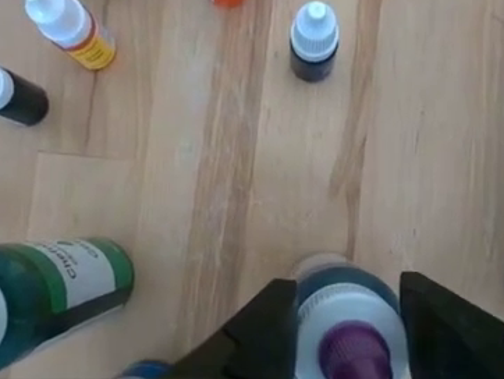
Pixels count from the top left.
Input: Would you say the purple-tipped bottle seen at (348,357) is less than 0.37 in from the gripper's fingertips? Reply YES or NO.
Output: NO.
